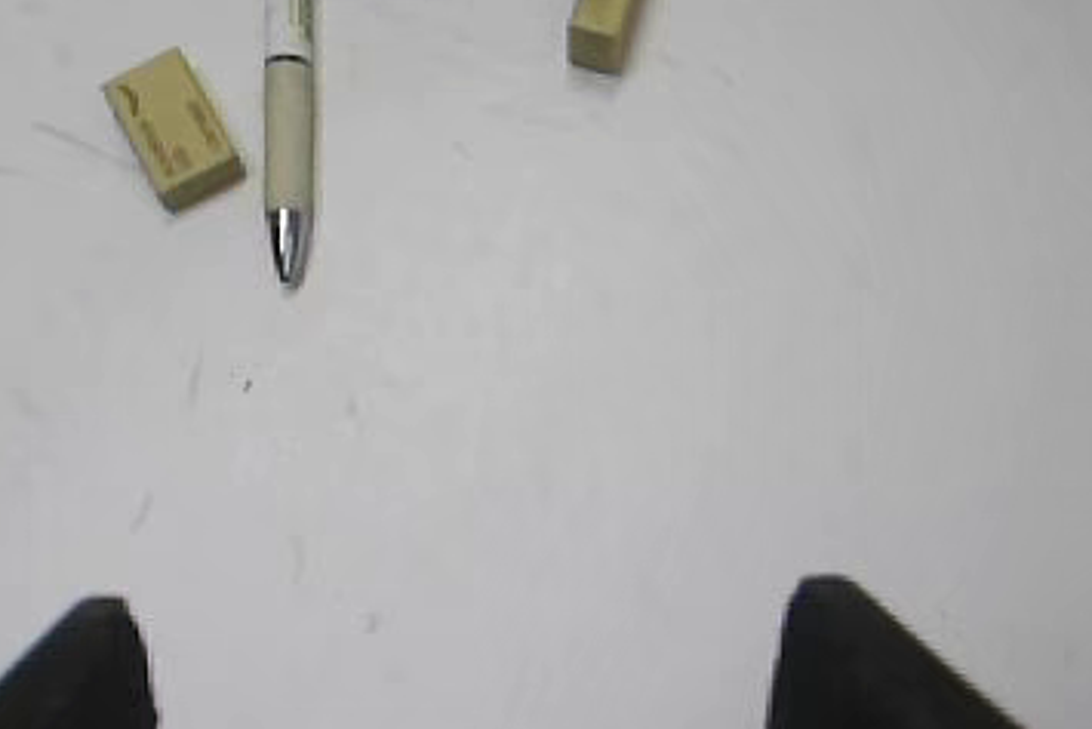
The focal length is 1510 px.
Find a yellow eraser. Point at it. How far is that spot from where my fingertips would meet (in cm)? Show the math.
Where the fingertips would meet: pixel (465, 695), depth ~ 12.1 cm
Yellow eraser: pixel (161, 106), depth ~ 35.5 cm
Forward = object depth - fingertip depth = 35.5 - 12.1 = 23.4 cm
Right of the fingertips ~ -7.4 cm
Down from the fingertips ~ -9.0 cm
Total distance = sqrt(forward**2 + right**2 + down**2) = sqrt(23.4**2 + (-7.4)**2 + (-9.0)**2) = 26.1 cm
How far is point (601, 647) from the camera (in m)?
0.329
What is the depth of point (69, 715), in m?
0.097
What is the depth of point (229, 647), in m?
0.334
